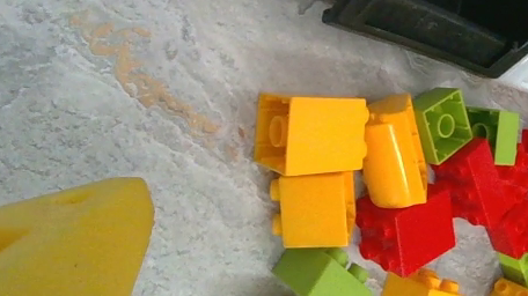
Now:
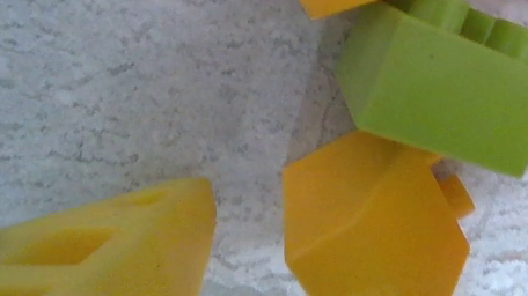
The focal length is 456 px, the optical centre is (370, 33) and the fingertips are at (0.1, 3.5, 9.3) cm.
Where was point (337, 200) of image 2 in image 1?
out of view
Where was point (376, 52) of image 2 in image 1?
[315, 270]
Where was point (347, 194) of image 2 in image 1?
out of view
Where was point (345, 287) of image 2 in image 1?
out of view
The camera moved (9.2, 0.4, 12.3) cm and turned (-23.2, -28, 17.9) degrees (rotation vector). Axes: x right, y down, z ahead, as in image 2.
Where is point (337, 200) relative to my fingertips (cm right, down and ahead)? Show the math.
Match in image 1: out of view, so can't triangulate
Depth by eye: about 8.1 cm
Right of the camera = (x - centre x) * depth / focal length = (337 - 370) * 8.1 / 456 = -0.6 cm
Down from the camera = (y - centre y) * depth / focal length = (200 - 33) * 8.1 / 456 = 3.0 cm
From the fingertips = (right, down, depth) - fingertips = (-0.6, 3.0, 8.1) - (0.1, 3.5, 9.3) = (-0.7, -0.5, -1.2) cm
Between the fingers? maybe
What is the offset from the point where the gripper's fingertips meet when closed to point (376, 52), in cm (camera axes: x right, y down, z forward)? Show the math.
Match in image 1: (315, 270)
Lens distortion: small
Without the rotation = (315, 270) rotated by (23.2, 28, -17.9) degrees = (586, 47)
Parallax in x = 586 - 376 = 210 px
Pixels from centre = 586 - 370 = 216 px
Depth = (focal length * move right - pixels from centre * move ahead) / parallax = (456 * 9.2 - 216 * 12.3) / 210 = (4195.2 - 2656.8) / 210 = 1538.4 / 210 = 7.3 cm
Right of the camera = (x - centre x) * depth / focal length = (376 - 370) * 7.3 / 456 = 0.1 cm
Down from the camera = (y - centre y) * depth / focal length = (52 - 33) * 7.3 / 456 = 0.3 cm
From the fingertips = (right, down, depth) - fingertips = (0.1, 0.3, 7.3) - (0.1, 3.5, 9.3) = (0.0, -3.2, -2.0) cm
Between the fingers? no
